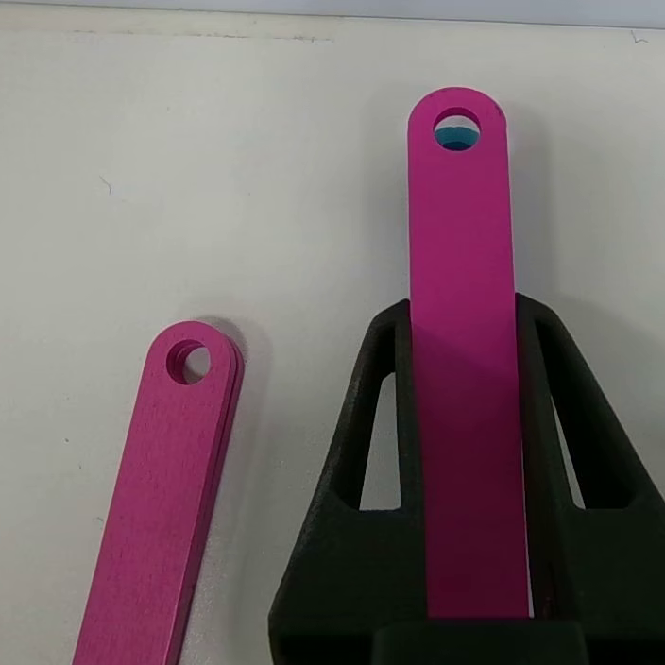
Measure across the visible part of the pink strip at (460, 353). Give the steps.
Physical size ≈ 1.9 cm
Endpoints: (413, 356), (516, 351)
Apparent size = √((516 - 413)² + (356 - 351)²) = 103 px
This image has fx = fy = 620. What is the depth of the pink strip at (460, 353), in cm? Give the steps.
Depth = focal length · physical size / apparent size = 620 · 1.9 / 103 = 11.4 cm
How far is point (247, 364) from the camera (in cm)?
12.6
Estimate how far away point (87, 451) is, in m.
0.12
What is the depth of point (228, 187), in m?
0.13
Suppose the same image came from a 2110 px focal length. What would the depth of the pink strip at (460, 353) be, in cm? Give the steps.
Depth = focal length · physical size / apparent size = 2110 · 1.9 / 103 = 38.9 cm
